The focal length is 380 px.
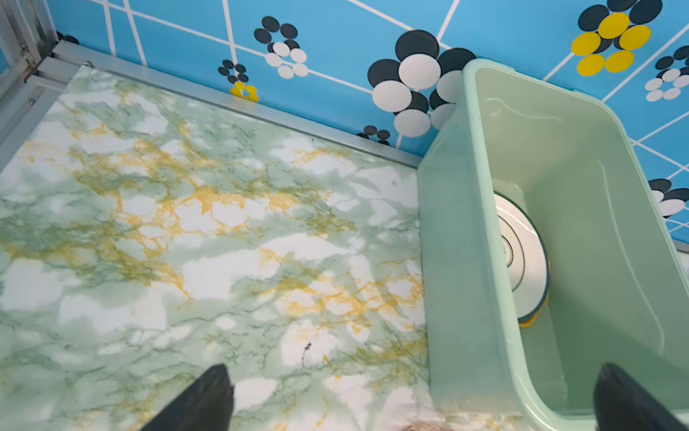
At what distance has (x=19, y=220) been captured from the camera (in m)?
0.42

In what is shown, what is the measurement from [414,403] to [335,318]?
0.398ft

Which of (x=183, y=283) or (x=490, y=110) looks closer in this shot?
(x=183, y=283)

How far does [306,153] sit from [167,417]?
1.511ft

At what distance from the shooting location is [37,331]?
15.37 inches

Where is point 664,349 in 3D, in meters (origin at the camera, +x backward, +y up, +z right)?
(-0.379, -0.136, 0.346)

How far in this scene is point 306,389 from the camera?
16.54 inches

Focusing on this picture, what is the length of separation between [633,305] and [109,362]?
0.54 metres

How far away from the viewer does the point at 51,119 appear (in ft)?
1.51

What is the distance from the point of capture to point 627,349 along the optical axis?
1.368 feet

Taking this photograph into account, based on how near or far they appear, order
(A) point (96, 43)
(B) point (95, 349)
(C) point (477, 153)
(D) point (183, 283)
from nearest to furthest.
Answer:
(C) point (477, 153)
(B) point (95, 349)
(D) point (183, 283)
(A) point (96, 43)

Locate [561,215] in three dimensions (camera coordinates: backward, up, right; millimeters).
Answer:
(-530, 0, 327)

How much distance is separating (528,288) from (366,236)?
0.768 ft

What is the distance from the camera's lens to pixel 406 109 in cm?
53.5

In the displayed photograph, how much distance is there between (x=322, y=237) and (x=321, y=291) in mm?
61

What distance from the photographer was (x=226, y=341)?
16.57 inches

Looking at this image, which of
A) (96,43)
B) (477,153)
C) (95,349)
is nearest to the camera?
(477,153)

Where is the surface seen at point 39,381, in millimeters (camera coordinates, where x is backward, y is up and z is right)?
(-378, -120, -239)

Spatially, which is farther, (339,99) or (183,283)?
(339,99)

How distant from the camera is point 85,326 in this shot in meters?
0.40

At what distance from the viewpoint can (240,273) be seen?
0.45 meters

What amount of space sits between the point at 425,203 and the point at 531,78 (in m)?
0.20
